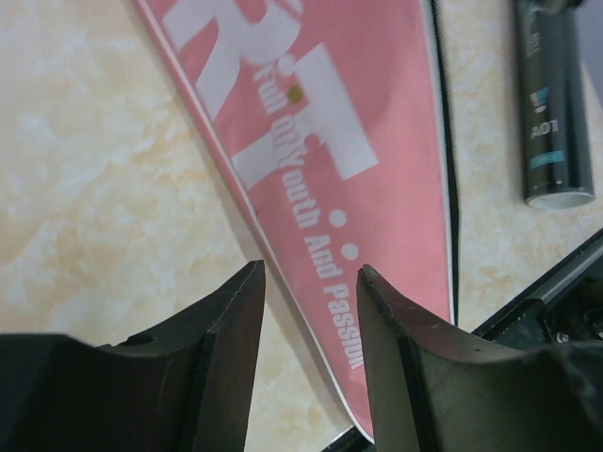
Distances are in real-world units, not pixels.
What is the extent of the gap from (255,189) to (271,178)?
0.017m

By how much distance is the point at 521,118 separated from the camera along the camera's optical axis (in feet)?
1.584

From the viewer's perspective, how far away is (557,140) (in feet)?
1.400

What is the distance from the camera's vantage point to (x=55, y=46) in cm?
26.0

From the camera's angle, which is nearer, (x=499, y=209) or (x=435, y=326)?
(x=435, y=326)

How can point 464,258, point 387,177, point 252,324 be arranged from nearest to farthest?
point 252,324
point 387,177
point 464,258

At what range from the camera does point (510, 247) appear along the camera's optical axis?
0.435 m

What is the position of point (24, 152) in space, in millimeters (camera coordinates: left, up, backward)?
(187, 50, -242)

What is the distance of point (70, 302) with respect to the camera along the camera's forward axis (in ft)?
0.787

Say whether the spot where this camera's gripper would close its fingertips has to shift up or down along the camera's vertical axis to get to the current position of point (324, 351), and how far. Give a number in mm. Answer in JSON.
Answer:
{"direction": "down", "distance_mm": 80}

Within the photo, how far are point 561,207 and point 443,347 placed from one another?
491 mm

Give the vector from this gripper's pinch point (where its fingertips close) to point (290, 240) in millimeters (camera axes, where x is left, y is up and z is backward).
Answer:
(13, 9, -126)

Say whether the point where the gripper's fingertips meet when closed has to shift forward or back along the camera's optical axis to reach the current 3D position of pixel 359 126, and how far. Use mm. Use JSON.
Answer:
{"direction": "forward", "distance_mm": 86}

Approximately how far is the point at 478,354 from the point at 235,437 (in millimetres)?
70

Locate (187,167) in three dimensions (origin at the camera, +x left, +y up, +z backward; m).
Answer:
(0.092, 0.046, -0.287)

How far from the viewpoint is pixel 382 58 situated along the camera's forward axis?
0.728ft

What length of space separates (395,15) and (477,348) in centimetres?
20.9

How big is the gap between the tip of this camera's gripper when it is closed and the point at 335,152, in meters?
0.119

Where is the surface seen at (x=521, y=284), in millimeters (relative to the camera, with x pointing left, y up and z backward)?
(-256, -69, -434)

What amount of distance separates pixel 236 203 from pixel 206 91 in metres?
0.091

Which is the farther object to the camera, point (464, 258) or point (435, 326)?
point (464, 258)

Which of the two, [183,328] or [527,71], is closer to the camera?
[183,328]

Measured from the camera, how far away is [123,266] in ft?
0.843

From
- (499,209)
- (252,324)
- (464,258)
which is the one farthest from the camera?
(499,209)

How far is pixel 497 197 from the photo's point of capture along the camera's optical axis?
1.441 feet

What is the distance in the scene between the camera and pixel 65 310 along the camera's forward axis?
23.8cm

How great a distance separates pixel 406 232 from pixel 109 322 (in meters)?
0.211
